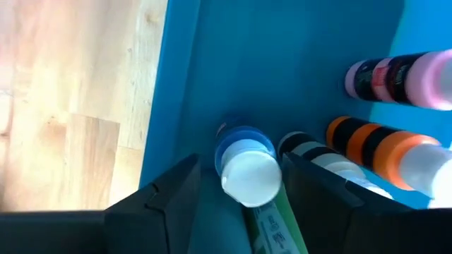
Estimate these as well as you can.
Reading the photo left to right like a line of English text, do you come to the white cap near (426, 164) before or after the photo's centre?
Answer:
after
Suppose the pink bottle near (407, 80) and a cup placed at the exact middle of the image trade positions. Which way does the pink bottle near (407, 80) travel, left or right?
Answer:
left
